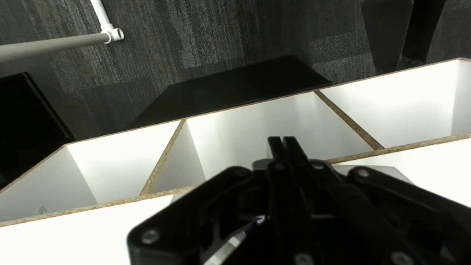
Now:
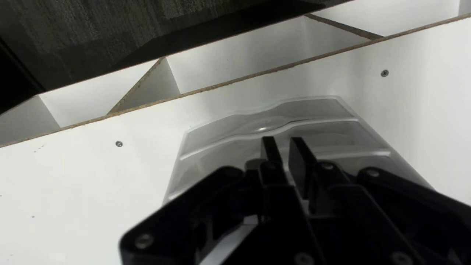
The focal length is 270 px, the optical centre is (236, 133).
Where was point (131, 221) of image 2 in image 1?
out of view
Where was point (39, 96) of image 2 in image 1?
[68, 147]
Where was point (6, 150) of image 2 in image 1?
[50, 221]
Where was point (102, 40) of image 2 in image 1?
[123, 83]
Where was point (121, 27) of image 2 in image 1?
[142, 73]
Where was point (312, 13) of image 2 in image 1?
[322, 91]
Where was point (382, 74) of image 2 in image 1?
hidden
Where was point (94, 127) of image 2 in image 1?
[129, 207]
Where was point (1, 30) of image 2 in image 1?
[32, 70]
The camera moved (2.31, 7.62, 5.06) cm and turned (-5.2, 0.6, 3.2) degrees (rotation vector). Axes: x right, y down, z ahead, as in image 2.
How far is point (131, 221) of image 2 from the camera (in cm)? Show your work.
Match in image 1: out of view, so can't triangulate
Estimated depth ≈ 36.7 cm
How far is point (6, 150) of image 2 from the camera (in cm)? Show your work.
Match in image 1: (50, 221)
Lens distortion: small
Corrected for the turn = (50, 221) rotated by (5.2, -0.6, -3.2) degrees = (55, 205)
Shift in y = 205 - 150 = 55 px
Pixels from centre = 205 - 133 = 72 px
Depth = (focal length * move down - pixels from centre * move ahead) / shift = (270 * 7.62 - 72 * 5.06) / 55 = (2057.4 - 364.32) / 55 = 1693.08 / 55 = 30.8 cm
